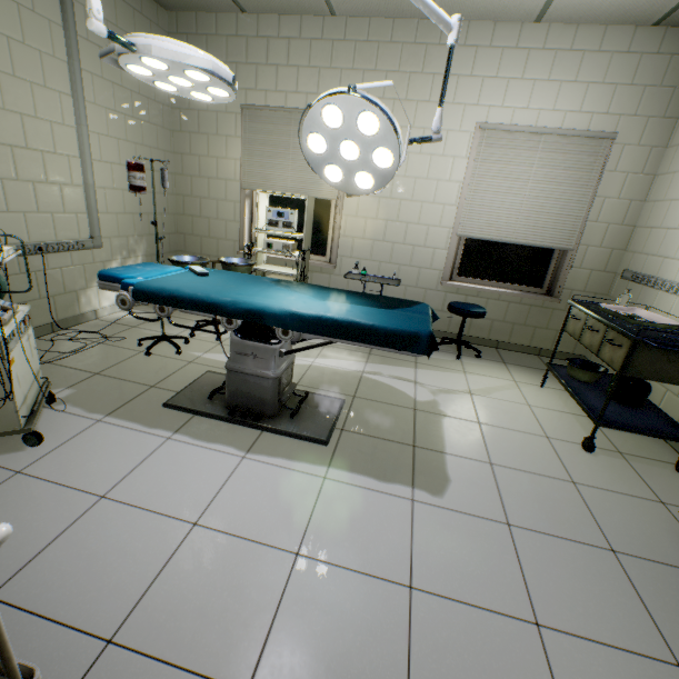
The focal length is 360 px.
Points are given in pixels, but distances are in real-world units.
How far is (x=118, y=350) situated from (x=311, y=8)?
3922mm

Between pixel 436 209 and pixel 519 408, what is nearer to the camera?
pixel 519 408

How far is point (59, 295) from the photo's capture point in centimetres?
342

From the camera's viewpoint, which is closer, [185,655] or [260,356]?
[185,655]

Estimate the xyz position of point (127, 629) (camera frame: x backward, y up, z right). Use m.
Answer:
(-1.21, -1.01, -0.74)

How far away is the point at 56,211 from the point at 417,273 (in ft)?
12.5

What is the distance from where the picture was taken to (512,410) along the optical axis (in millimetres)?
3053

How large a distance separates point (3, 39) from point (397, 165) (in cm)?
314

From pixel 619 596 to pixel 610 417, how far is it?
135 cm

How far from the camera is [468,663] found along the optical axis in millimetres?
1249

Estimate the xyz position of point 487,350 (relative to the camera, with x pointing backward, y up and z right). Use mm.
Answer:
(-4433, -142, 1827)

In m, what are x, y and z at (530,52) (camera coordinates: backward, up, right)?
(-3.59, 2.83, 1.89)

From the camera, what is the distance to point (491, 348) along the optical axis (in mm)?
4536

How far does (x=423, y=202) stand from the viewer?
4208 millimetres

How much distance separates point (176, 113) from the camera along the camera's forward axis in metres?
4.46

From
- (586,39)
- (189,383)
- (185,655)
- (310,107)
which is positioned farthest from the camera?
(586,39)

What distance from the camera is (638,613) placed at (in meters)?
1.50

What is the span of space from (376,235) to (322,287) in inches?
84.2

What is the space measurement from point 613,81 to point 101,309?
5743mm

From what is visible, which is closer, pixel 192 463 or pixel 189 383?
pixel 192 463

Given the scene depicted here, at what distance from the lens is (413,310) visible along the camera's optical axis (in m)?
2.25

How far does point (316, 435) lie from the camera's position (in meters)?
2.33

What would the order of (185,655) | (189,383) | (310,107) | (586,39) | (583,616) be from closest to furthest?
(185,655) → (583,616) → (310,107) → (189,383) → (586,39)
